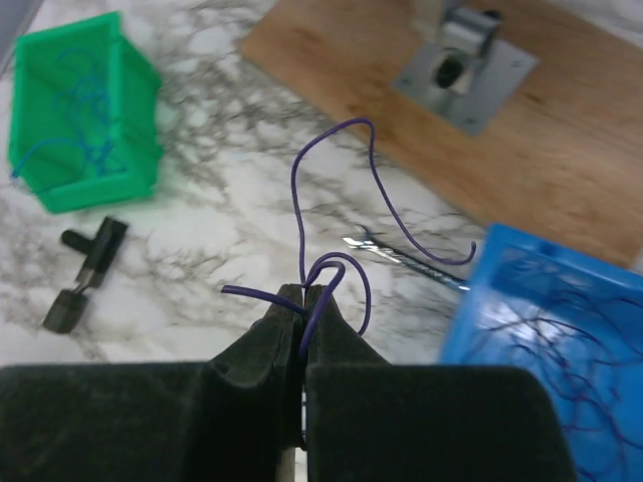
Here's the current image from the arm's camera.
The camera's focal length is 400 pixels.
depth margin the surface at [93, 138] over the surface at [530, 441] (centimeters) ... 42.7
